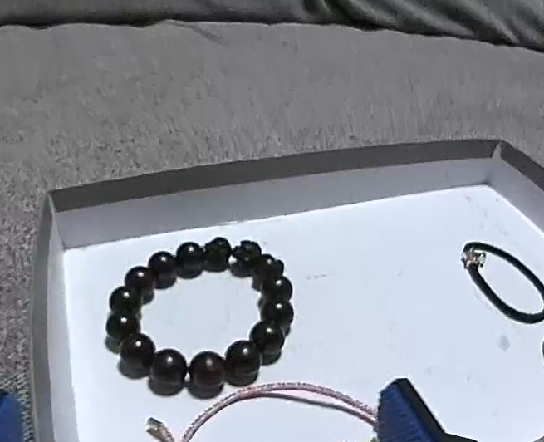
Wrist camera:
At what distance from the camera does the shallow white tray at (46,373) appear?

That's 15.5 cm.

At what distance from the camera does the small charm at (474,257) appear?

That's 26.8 cm.

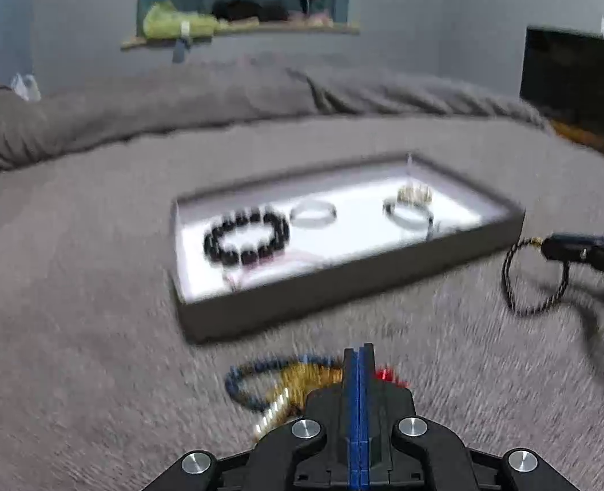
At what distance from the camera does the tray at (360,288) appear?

That's 23.1 cm.

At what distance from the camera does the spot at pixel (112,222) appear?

That's 37.8 cm.

